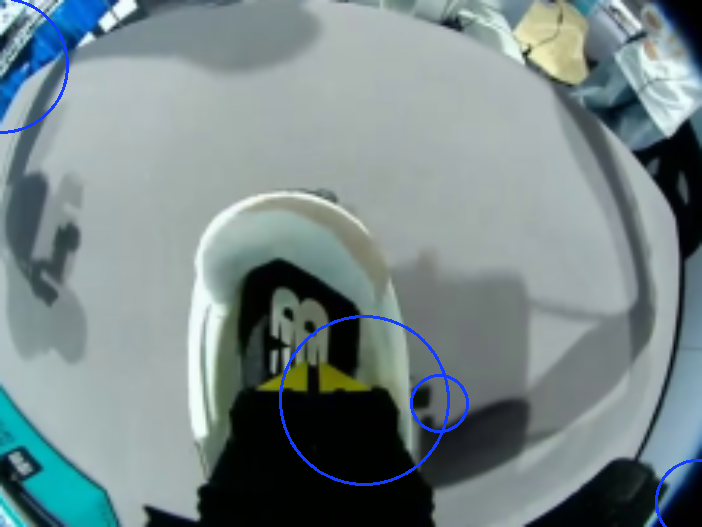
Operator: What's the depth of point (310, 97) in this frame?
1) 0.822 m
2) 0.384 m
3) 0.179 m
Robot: 3
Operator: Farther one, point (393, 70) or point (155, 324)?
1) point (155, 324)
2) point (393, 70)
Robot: 2
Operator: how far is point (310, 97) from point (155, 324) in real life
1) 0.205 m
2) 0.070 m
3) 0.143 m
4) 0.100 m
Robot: 1
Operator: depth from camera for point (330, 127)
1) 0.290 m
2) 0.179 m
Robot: 2
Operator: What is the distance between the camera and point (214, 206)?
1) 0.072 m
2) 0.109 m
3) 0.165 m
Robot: 3
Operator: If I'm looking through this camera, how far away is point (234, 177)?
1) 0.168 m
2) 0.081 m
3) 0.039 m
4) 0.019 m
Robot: 1
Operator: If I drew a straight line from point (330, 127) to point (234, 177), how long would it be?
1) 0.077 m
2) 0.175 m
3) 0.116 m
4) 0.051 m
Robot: 1
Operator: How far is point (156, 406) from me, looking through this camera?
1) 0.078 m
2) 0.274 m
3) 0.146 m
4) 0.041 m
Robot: 3
